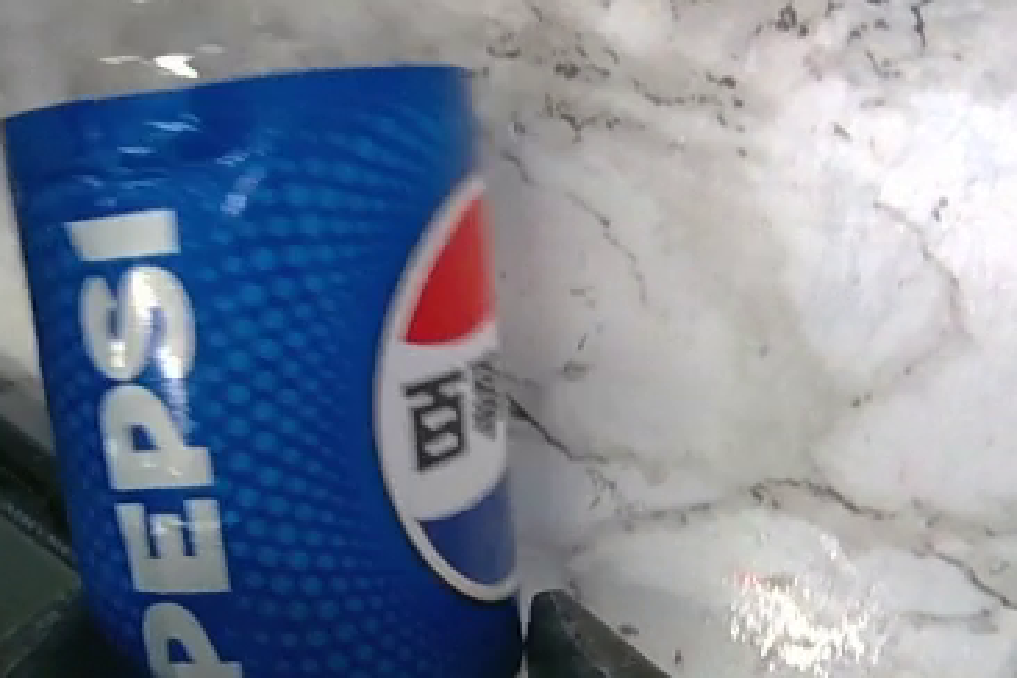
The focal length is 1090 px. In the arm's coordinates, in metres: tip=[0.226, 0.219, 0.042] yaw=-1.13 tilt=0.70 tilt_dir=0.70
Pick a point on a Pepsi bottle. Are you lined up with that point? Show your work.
Pepsi bottle: pixel (240, 140)
Where the gripper would land if it went straight down: (327, 617)
Error right in the image ≈ 0.002 m
Error up in the image ≈ 0.060 m
Image right, in the arm's axes = (cos(yaw), sin(yaw)) = (cos(-1.13), sin(-1.13)) = (0.427, -0.904)
Image up, in the arm's axes = (-sin(yaw), cos(yaw)) = (0.904, 0.427)
Move = error right · image right + error up · image up = 0.002 · (0.427, -0.904) + 0.060 · (0.904, 0.427) = (0.055, 0.024) m
Goal = tip + move = (0.226, 0.219) + (0.055, 0.024) = (0.281, 0.243) m
Distance to move = √(0.055² + 0.024²) = 0.060 m
Lined up (within 0.02 m)? 0.060 ≥ 0.02, so no
